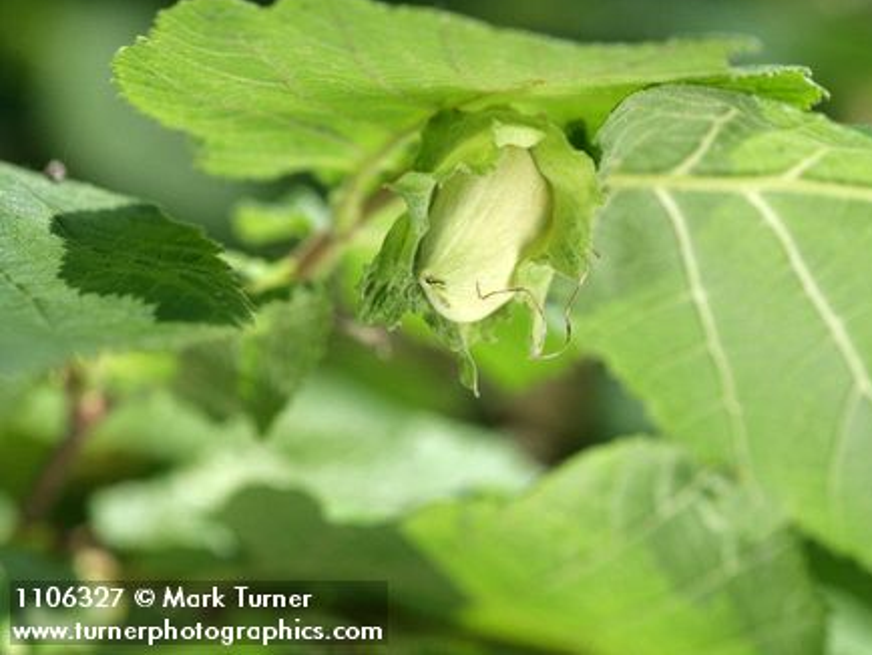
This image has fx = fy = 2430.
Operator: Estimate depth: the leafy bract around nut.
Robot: 250 mm
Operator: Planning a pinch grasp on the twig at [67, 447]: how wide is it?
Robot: 3 mm
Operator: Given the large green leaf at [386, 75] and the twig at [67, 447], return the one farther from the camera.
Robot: the twig
